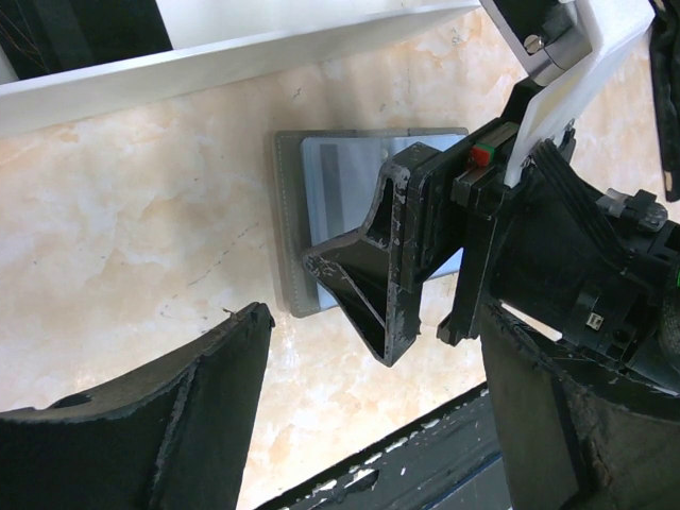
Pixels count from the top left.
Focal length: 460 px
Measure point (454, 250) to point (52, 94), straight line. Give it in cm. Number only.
14.8

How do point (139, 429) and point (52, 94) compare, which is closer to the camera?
point (139, 429)

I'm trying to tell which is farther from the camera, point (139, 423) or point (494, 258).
point (494, 258)

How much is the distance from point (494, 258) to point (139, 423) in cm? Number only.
13.7

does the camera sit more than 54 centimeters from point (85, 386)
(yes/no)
no

